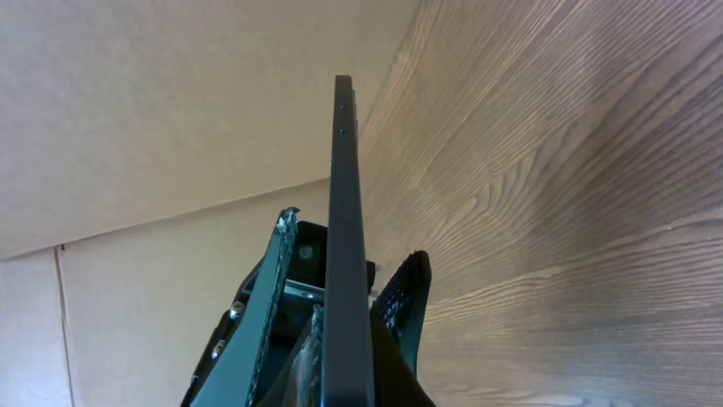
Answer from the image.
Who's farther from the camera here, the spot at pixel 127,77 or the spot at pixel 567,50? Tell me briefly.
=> It would be the spot at pixel 127,77.
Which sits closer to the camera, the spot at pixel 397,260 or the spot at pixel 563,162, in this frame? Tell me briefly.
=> The spot at pixel 563,162 is the nearer one.
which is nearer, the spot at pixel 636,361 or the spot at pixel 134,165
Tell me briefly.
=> The spot at pixel 636,361, I think.
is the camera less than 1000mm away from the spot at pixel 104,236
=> yes
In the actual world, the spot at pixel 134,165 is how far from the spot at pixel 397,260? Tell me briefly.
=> I'd say 527mm.
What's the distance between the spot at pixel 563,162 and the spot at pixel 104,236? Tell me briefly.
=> Somewhere around 854mm.
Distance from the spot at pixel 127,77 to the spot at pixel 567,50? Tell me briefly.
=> Roughly 468mm.
